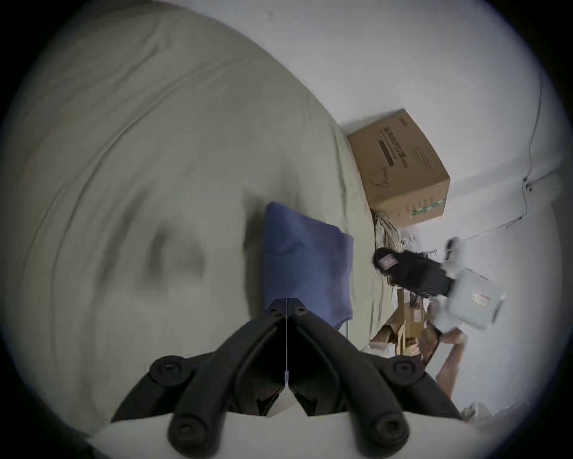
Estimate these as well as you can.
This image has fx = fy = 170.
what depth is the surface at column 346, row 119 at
Somewhere near 94.1 cm.
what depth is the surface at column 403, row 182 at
Somewhere near 74.8 cm.
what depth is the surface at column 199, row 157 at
Somewhere near 17.2 cm.
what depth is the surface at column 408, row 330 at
Somewhere near 130.9 cm.
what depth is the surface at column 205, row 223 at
Somewhere near 16.1 cm.
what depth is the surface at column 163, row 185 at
Somewhere near 13.4 cm.
